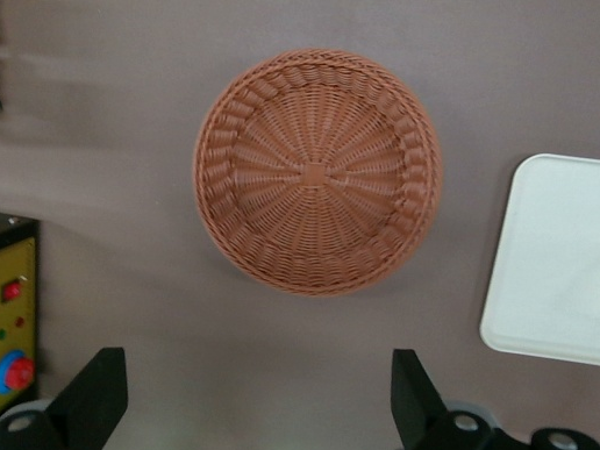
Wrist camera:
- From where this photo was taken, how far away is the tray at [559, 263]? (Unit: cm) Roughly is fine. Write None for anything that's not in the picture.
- 58 centimetres
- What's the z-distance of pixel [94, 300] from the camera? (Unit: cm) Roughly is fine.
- 66 centimetres
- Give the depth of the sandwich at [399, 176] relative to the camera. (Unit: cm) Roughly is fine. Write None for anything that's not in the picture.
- None
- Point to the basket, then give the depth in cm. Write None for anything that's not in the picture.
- [316, 170], 57 centimetres
